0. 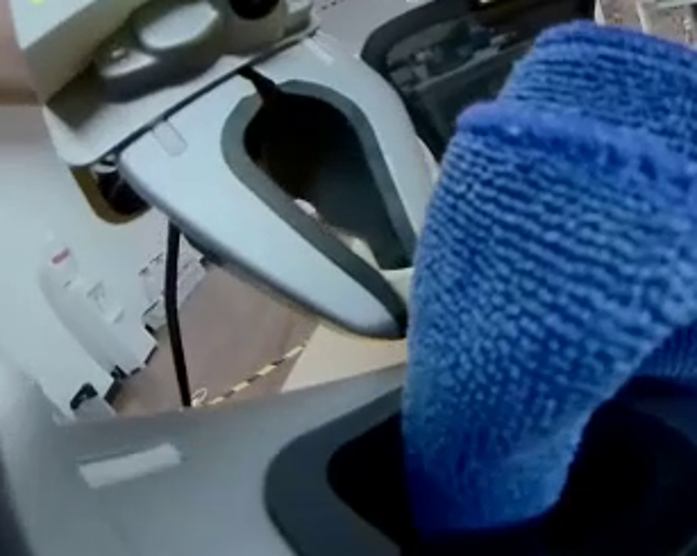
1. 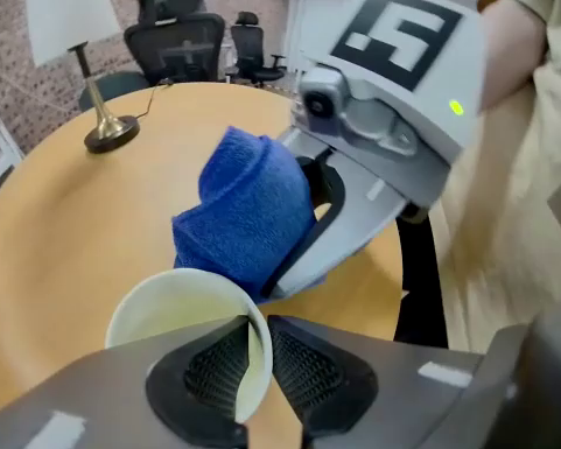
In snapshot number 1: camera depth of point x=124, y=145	10.0 inches
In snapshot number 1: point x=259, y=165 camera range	3.8 inches
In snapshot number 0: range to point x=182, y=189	3.9 inches
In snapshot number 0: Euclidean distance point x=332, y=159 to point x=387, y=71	18.4 inches
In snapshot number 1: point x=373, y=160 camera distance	4.3 inches
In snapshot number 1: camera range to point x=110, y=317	4.5 inches
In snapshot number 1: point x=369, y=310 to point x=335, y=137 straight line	7.1 inches
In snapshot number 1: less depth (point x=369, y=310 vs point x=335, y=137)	point x=335, y=137
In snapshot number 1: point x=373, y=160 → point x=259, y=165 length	3.0 inches
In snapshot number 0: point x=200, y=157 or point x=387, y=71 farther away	point x=387, y=71
